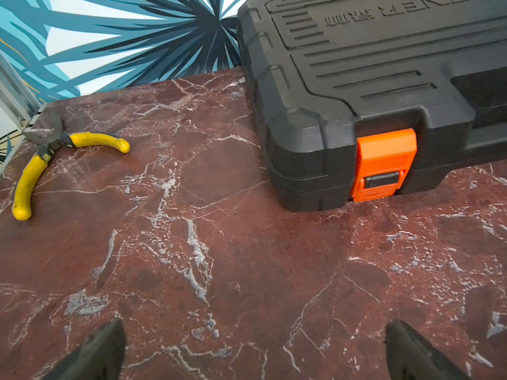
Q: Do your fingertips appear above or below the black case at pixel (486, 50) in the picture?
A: below
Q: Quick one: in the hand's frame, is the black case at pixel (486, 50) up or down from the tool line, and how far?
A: up 7.7 centimeters
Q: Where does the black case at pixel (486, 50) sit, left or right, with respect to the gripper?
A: right
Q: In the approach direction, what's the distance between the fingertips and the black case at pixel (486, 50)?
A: 15.6 centimeters
